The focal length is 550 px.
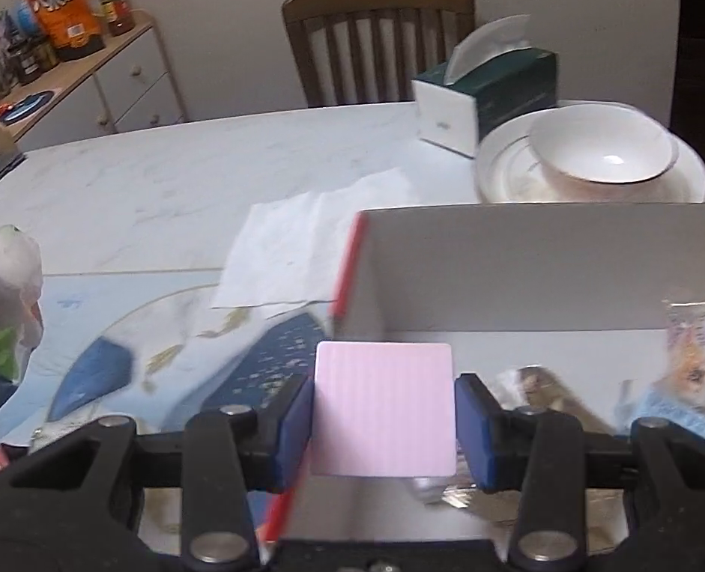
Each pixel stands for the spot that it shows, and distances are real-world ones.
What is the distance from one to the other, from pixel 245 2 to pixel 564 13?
2.496ft

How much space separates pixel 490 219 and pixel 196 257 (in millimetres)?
301

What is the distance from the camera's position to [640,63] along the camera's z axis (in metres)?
1.148

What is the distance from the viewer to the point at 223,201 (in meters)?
0.582

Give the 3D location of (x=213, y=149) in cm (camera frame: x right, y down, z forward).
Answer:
(-17.7, -17.0, 67.7)

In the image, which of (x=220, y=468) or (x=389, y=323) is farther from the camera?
(x=389, y=323)

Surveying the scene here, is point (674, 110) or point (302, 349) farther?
point (674, 110)

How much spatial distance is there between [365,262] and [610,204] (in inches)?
5.89

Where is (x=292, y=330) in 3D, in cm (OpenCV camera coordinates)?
(-4.6, 3.4, 42.7)

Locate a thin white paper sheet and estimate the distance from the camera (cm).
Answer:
(301, 246), 49.5 cm

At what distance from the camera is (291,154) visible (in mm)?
624

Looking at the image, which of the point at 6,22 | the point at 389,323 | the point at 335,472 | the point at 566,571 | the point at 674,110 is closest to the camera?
the point at 566,571

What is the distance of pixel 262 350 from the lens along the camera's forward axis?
417 mm

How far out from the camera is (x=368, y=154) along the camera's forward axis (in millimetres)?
595

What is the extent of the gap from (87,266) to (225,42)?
95.7 centimetres

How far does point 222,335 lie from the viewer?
1.432ft

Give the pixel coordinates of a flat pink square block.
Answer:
[383, 408]

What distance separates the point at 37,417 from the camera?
0.404 metres

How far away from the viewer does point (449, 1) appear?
104.1cm
